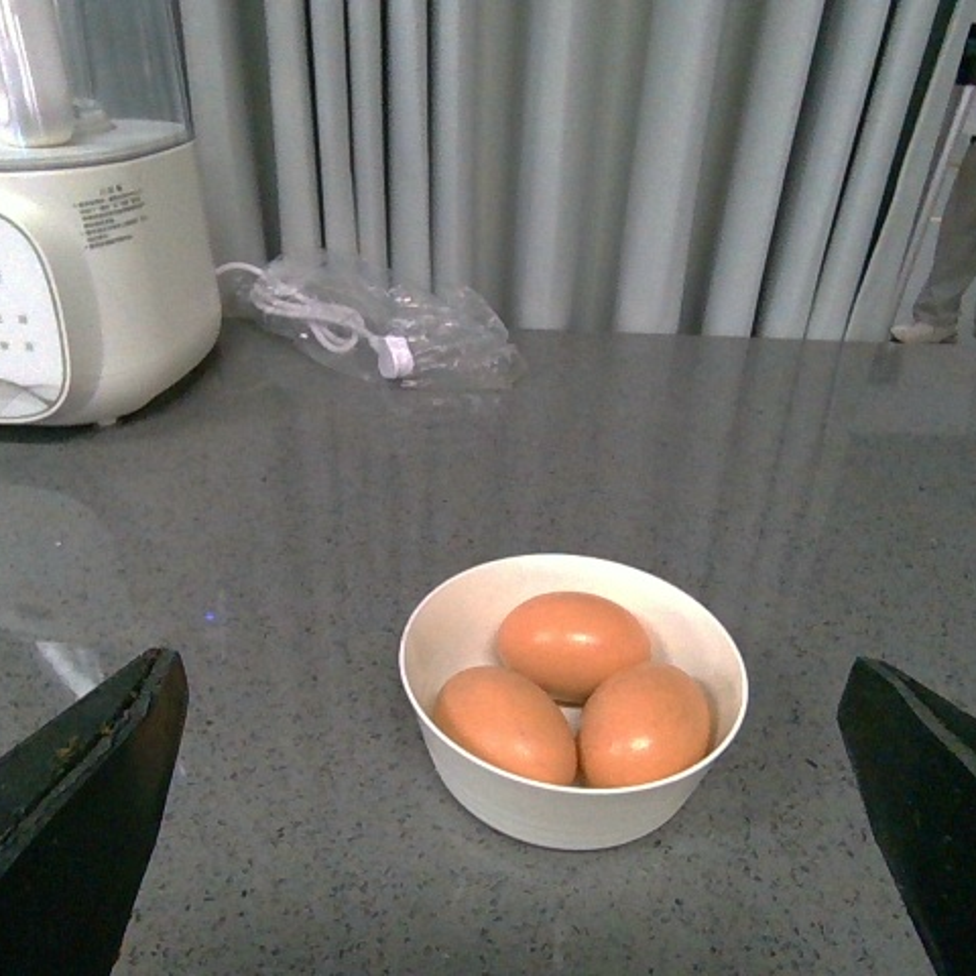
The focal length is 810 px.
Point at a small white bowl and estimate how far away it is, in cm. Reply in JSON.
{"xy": [454, 625], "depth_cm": 31.1}
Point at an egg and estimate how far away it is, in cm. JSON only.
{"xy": [489, 710], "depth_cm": 26.6}
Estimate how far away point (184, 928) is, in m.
0.240
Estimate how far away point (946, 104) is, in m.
0.599
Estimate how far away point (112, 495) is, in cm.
46.3
